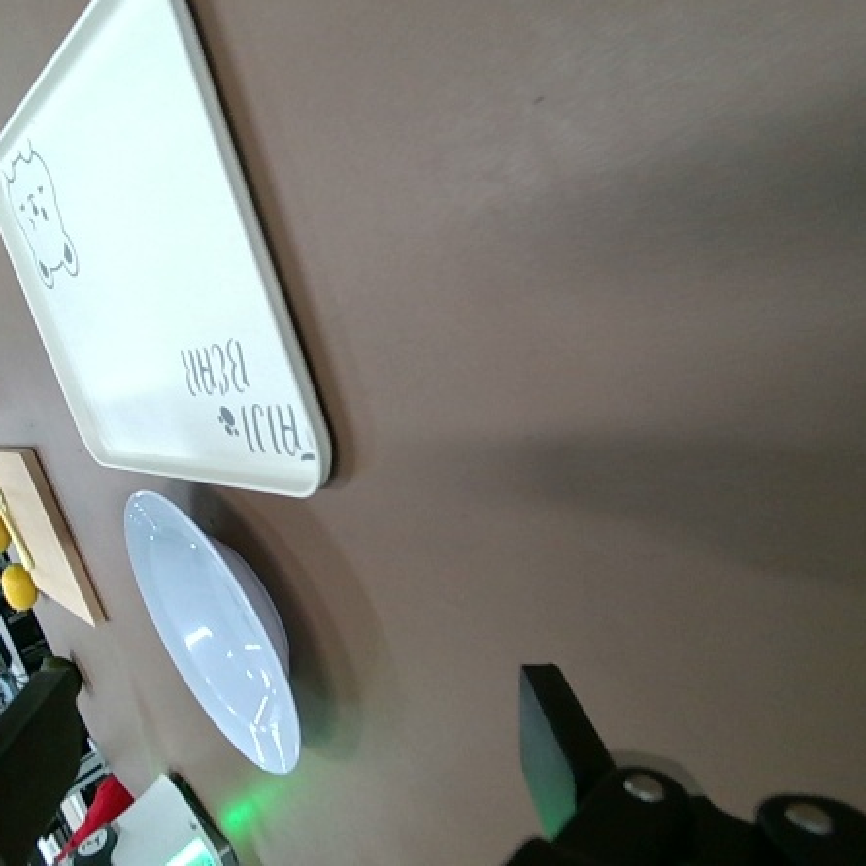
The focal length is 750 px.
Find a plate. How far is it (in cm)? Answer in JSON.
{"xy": [214, 614], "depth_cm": 57.7}
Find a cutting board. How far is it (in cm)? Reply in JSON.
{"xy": [63, 579], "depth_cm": 99.4}
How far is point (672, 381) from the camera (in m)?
0.214
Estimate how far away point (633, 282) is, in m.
0.212
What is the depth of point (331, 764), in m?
0.528
